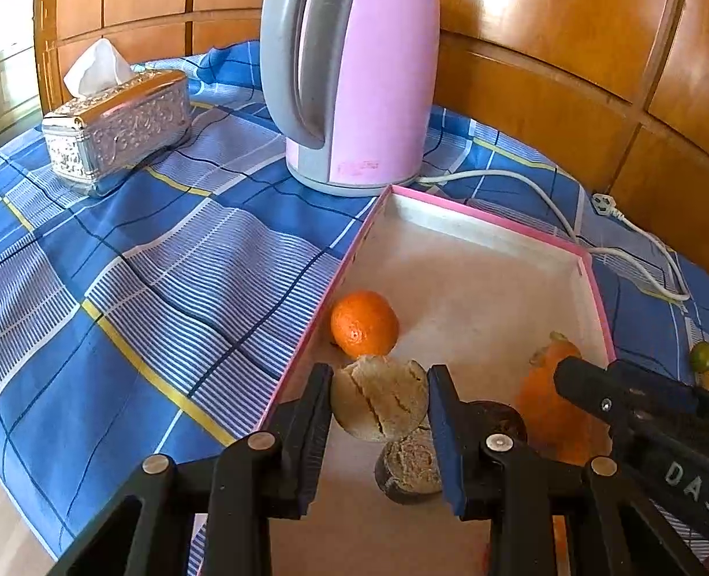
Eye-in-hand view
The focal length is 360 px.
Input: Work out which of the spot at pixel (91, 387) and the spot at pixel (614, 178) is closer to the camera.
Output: the spot at pixel (91, 387)
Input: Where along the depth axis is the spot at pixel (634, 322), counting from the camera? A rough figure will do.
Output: about 249 mm
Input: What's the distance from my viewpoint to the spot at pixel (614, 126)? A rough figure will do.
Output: about 336 mm
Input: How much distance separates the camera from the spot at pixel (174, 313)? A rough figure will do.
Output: about 204 mm
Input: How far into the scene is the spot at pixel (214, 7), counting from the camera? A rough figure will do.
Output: about 442 mm
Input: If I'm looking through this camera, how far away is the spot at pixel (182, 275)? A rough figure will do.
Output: about 230 mm
